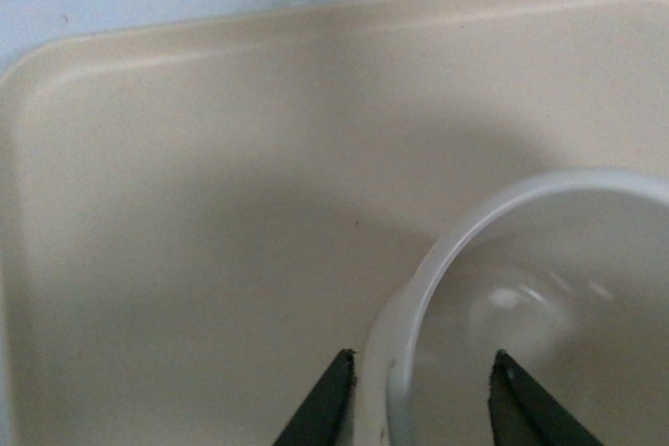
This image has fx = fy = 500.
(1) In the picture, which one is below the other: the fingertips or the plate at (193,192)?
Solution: the fingertips
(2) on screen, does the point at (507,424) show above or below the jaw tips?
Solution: below
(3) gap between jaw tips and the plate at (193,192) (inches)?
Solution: around 4.5in
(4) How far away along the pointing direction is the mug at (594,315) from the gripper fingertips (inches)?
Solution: around 2.2in
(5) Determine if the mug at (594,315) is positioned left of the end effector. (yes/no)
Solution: no
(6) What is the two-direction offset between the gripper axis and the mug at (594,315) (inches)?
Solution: right by 2.6in and down by 1.3in
